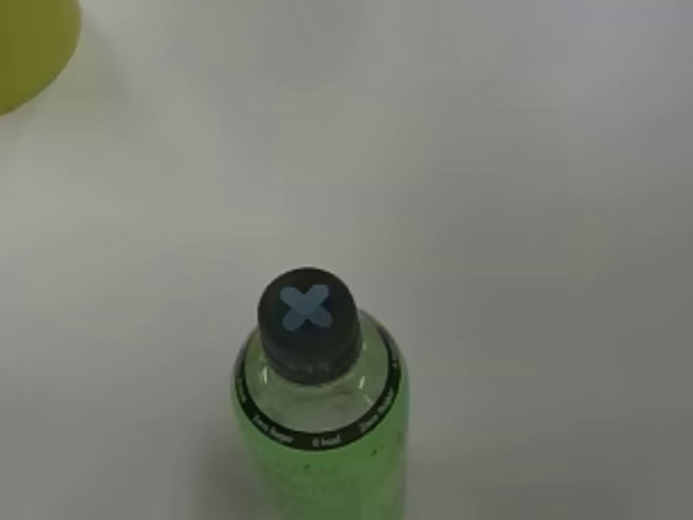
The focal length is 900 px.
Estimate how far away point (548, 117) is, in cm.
55.8
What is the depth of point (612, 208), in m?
0.53
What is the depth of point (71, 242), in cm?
52.7
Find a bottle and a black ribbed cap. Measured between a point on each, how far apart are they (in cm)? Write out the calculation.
Bottle: pixel (322, 400), depth ~ 28.9 cm
Black ribbed cap: pixel (304, 325), depth ~ 26.6 cm
Offset in the image plane ~ 2.4 cm
Depth offset = 28.9 - 26.6 = 2.3 cm
Total distance = sqrt(offset in the image plane**2 + depth offset**2) = sqrt(2.4**2 + 2.3**2) = 3.3 cm
